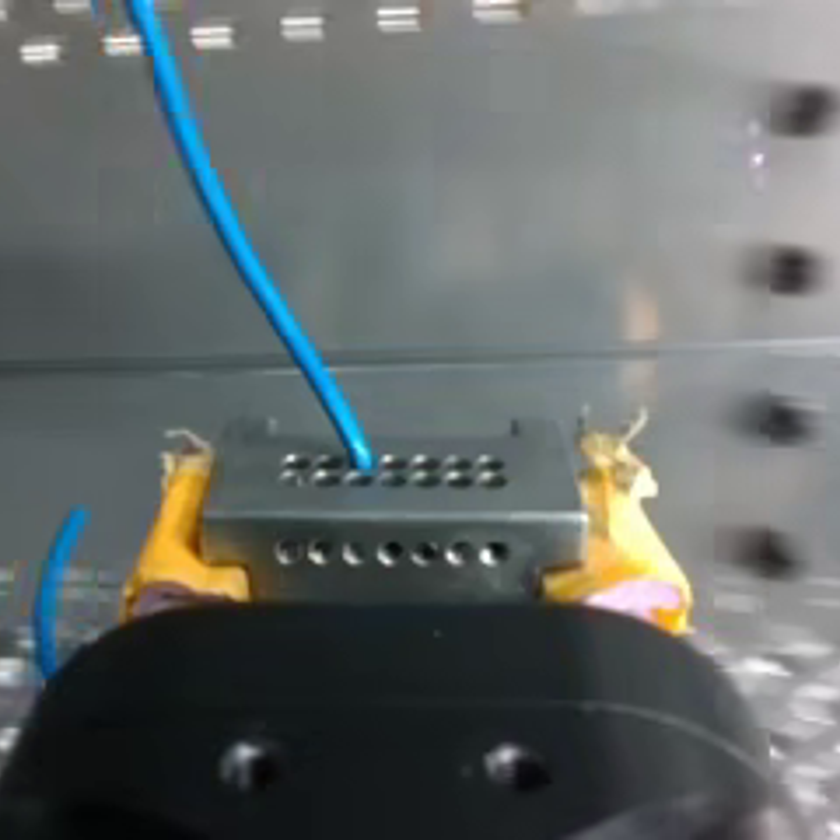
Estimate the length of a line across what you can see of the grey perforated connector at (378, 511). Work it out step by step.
Physical size ≈ 4.1 cm
Edge pixels: (204, 511), (582, 511)
Size in the image = 582 - 204 = 378 px
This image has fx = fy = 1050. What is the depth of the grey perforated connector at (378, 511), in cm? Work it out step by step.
Distance = focal length · physical size / size in the image = 1050 · 4.1 / 378 = 11.4 cm
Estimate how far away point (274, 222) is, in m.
0.249
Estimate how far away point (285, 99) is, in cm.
24.0
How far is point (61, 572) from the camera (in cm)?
26.8
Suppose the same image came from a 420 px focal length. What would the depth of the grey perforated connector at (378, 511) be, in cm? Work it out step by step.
Distance = focal length · physical size / size in the image = 420 · 4.1 / 378 = 4.6 cm
